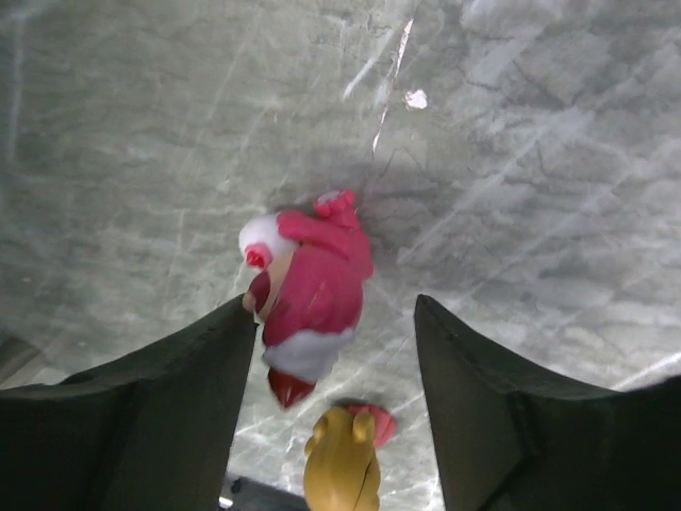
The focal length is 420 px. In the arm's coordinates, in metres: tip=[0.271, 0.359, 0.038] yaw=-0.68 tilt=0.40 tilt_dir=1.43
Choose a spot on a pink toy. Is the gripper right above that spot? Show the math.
Pink toy: at (305, 295)
Spot straight below the gripper: (333, 305)
Offset right in the picture ≈ 0.000 m
Offset up in the picture ≈ 0.024 m
Picture right, in the arm's axes = (cos(yaw), sin(yaw)) = (cos(-0.68), sin(-0.68)) = (0.778, -0.629)
Picture up, in the arm's axes = (-sin(yaw), cos(yaw)) = (0.629, 0.778)
Move = offset right · picture right + offset up · picture up = 0.000 · (0.778, -0.629) + 0.024 · (0.629, 0.778) = (0.015, 0.019) m
Target = tip + move = (0.271, 0.359) + (0.015, 0.019) = (0.286, 0.378) m
Length of the move = √(0.015² + 0.019²) = 0.024 m
Lined up (within 0.02 m)? 0.024 ≥ 0.02, so no
